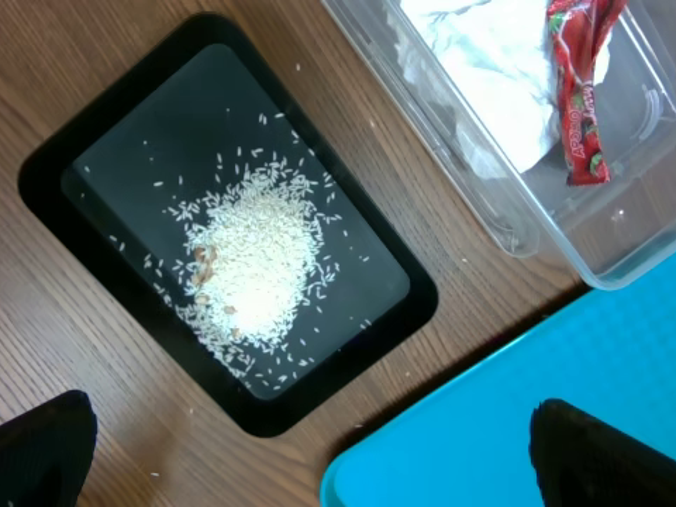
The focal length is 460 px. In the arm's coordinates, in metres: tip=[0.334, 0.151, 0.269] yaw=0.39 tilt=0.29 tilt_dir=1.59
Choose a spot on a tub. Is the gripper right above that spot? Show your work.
Tub: pixel (624, 240)
Going straight down, the gripper lands at: (278, 231)
Gap right in the picture ~ 0.296 m
Gap up in the picture ~ -0.006 m
Picture right, in the arm's axes = (cos(yaw), sin(yaw)) = (cos(0.39), sin(0.39)) = (0.925, 0.380)
Picture up, in the arm's axes = (-sin(yaw), cos(yaw)) = (-0.380, 0.925)
Move = gap right * picture right + gap up * picture up = 0.296 * (0.925, 0.380) + (-0.006) * (-0.380, 0.925) = (0.276, 0.107) m
New position = tip + move = (0.334, 0.151) + (0.276, 0.107) = (0.610, 0.258) m
Length of the move = sqrt(0.276**2 + 0.107**2) = 0.296 m
Lined up (within 0.02 m)? 0.296 >= 0.02, so no
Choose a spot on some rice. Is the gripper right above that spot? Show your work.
Rice: pixel (251, 261)
Going straight down, the gripper lands at: (278, 231)
Gap right in the picture ~ -0.022 m
Gap up in the picture ~ -0.024 m
Picture right, in the arm's axes = (cos(yaw), sin(yaw)) = (cos(0.39), sin(0.39)) = (0.925, 0.380)
Picture up, in the arm's axes = (-sin(yaw), cos(yaw)) = (-0.380, 0.925)
Move = gap right * picture right + gap up * picture up = -0.022 * (0.925, 0.380) + (-0.024) * (-0.380, 0.925) = (-0.011, -0.031) m
New position = tip + move = (0.334, 0.151) + (-0.011, -0.031) = (0.323, 0.120) m
Length of the move = sqrt((-0.011)**2 + (-0.031)**2) = 0.033 m
Lined up (within 0.02 m)? 0.033 >= 0.02, so no
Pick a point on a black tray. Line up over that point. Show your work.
Black tray: pixel (48, 185)
Going straight down, the gripper lands at: (278, 231)
Gap right in the picture ~ -0.174 m
Gap up in the picture ~ 0.036 m
Picture right, in the arm's axes = (cos(yaw), sin(yaw)) = (cos(0.39), sin(0.39)) = (0.925, 0.380)
Picture up, in the arm's axes = (-sin(yaw), cos(yaw)) = (-0.380, 0.925)
Move = gap right * picture right + gap up * picture up = -0.174 * (0.925, 0.380) + 0.036 * (-0.380, 0.925) = (-0.175, -0.033) m
New position = tip + move = (0.334, 0.151) + (-0.175, -0.033) = (0.159, 0.118) m
Length of the move = sqrt((-0.175)**2 + (-0.033)**2) = 0.178 m
Lined up to begin with (within 0.02 m)? 0.178 >= 0.02, so no
